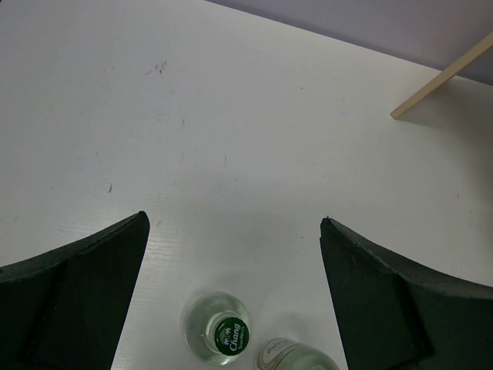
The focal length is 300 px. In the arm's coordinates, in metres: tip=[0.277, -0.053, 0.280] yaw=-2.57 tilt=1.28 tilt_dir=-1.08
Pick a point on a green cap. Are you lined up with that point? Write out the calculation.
Green cap: at (232, 335)
Where the gripper would land if lowered straight down: (185, 275)
Offset right in the picture: about 0.025 m
Offset up in the picture: about -0.059 m
Picture right, in the arm's axes = (cos(yaw), sin(yaw)) = (cos(-2.57), sin(-2.57)) = (-0.841, -0.541)
Picture up, in the arm's axes = (-sin(yaw), cos(yaw)) = (0.541, -0.841)
Move = offset right * picture right + offset up * picture up = 0.025 * (-0.841, -0.541) + (-0.059) * (0.541, -0.841) = (-0.053, 0.036) m
Target = tip + move = (0.277, -0.053) + (-0.053, 0.036) = (0.224, -0.017) m
Length of the move = sqrt((-0.053)^2 + 0.036^2) = 0.064 m
Lined up (within 0.02 m)? 0.064 >= 0.02, so no
